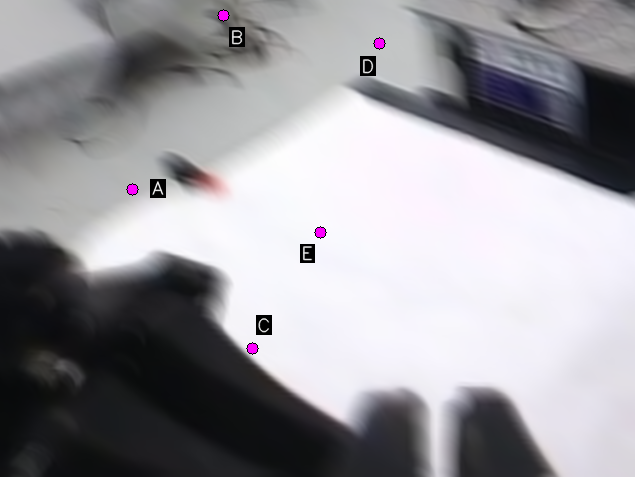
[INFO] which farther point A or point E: point A
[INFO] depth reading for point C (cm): 74
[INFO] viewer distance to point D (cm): 281
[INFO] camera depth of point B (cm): 304
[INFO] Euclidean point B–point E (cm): 231
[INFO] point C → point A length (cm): 173
